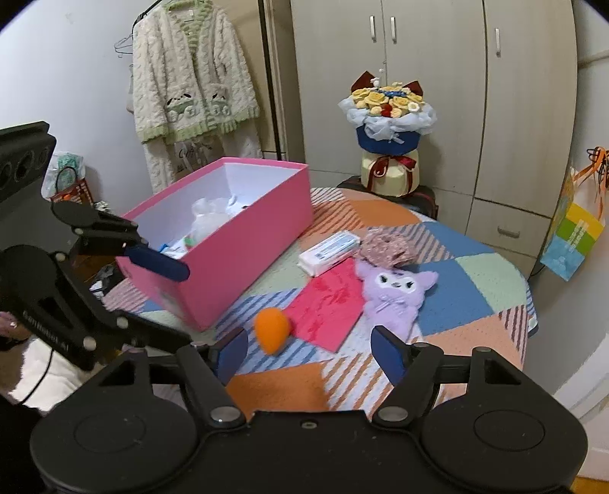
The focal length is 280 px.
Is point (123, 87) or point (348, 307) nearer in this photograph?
point (348, 307)

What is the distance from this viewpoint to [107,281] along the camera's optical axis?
1.005m

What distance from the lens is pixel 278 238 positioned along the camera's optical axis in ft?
1.378

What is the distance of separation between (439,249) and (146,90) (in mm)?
1080

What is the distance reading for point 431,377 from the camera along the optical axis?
0.072 m

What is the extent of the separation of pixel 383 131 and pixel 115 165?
144.1 cm

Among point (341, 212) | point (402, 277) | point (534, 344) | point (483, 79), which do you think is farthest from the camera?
point (534, 344)

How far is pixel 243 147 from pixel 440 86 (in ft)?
3.057

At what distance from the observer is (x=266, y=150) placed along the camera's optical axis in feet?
4.414

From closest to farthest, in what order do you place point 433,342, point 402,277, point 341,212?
point 433,342 → point 402,277 → point 341,212

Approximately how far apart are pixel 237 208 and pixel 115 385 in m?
0.532

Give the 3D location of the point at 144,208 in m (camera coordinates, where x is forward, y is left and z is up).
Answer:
(0.403, 0.269, 0.098)

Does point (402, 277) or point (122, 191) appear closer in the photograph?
point (402, 277)

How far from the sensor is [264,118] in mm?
1224

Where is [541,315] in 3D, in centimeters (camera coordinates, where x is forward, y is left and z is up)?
(72.8, -81.2, -16.5)

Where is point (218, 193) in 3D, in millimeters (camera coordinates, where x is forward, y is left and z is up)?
(540, 182, 151)

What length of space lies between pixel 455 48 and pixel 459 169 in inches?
17.49

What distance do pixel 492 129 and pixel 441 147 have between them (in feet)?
0.679

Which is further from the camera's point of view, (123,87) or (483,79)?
(123,87)

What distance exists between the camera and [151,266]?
0.678 feet

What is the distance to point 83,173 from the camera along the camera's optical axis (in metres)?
1.057

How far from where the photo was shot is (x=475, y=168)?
83.5cm

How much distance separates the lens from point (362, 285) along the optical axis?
1.199 feet
